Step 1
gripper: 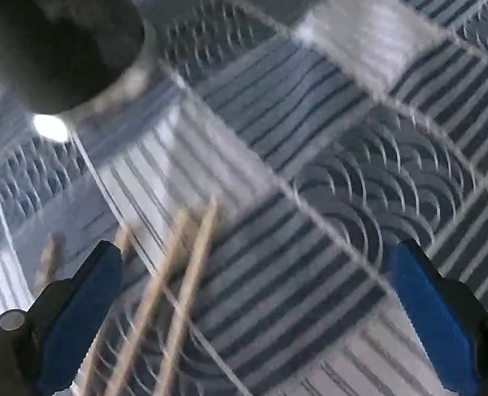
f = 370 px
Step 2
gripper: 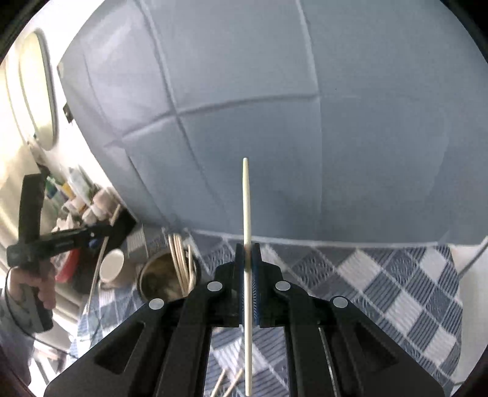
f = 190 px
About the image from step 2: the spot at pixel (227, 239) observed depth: 18.3 inches
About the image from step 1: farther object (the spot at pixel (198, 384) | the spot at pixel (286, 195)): The spot at pixel (286, 195)
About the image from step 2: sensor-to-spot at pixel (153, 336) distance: 1.9 inches
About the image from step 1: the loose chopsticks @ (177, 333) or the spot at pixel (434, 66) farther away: The spot at pixel (434, 66)
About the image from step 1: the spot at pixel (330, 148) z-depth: 7.0 inches
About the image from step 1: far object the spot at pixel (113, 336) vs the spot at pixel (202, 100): The spot at pixel (202, 100)
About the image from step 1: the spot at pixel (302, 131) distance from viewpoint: 7.2 inches
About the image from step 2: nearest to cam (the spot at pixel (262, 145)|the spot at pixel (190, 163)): The spot at pixel (262, 145)
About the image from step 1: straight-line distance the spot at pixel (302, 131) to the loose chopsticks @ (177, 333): 4.6 inches
